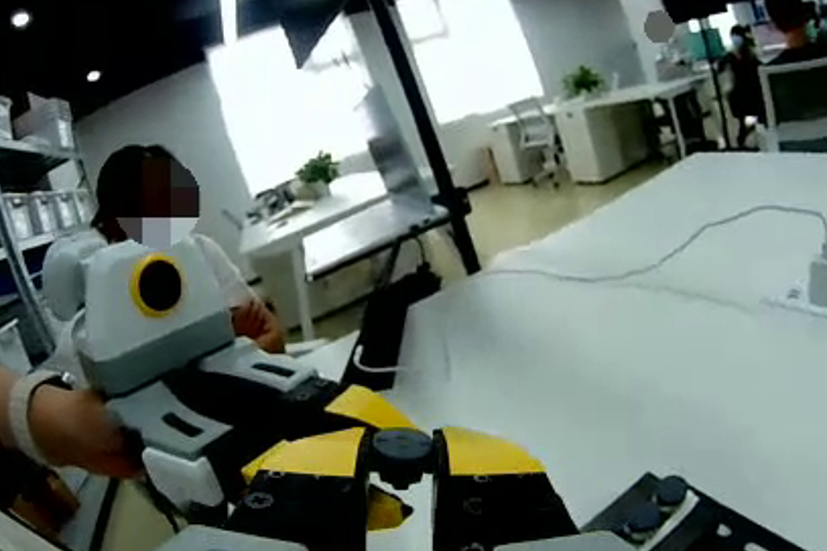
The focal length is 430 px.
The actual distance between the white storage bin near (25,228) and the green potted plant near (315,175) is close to 2280 mm.
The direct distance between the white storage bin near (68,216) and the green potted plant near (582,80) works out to 4746 mm.
